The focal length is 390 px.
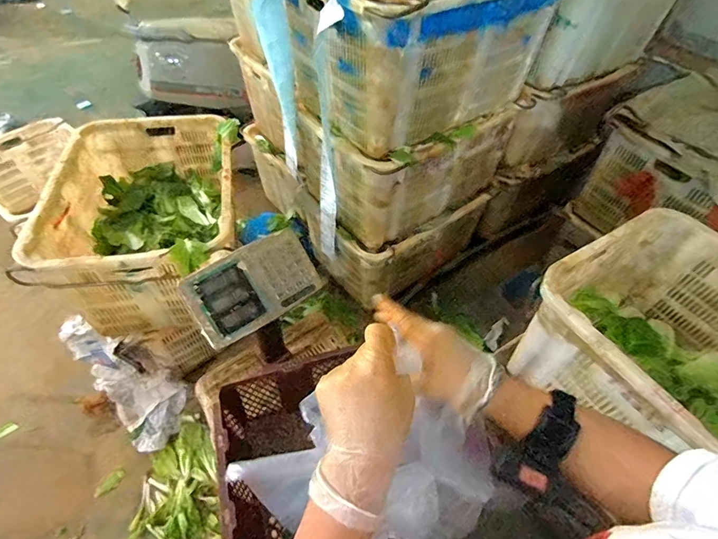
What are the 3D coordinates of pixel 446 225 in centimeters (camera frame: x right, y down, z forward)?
(30.4, -15.5, 135.7)

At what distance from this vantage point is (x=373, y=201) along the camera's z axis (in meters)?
1.083

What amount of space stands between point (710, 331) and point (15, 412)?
205.1 cm

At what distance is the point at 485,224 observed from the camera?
165.9 centimetres

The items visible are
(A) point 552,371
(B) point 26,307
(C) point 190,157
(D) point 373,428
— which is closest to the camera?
(D) point 373,428

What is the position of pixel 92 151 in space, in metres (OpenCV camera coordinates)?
(-0.873, -0.388, 1.283)

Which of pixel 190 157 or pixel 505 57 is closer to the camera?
pixel 505 57

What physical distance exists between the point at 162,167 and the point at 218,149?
302 mm

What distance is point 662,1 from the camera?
1.268 meters

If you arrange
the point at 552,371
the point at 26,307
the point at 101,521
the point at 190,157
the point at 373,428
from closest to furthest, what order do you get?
the point at 373,428, the point at 552,371, the point at 101,521, the point at 190,157, the point at 26,307

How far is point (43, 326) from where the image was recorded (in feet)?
4.978

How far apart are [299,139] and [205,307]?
27.75 inches

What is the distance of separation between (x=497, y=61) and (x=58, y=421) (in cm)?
171.9

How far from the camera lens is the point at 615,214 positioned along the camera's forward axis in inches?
49.17

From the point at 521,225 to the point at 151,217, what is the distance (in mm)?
1446

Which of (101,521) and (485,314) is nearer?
(101,521)

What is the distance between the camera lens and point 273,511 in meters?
0.424

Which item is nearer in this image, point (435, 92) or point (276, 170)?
point (435, 92)

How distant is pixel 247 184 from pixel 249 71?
84.9 cm

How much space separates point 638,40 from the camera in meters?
1.377

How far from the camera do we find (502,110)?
3.774 feet

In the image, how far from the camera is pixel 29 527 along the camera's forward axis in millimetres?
1142

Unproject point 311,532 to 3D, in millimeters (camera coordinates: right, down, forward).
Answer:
(-35, 197, 298)
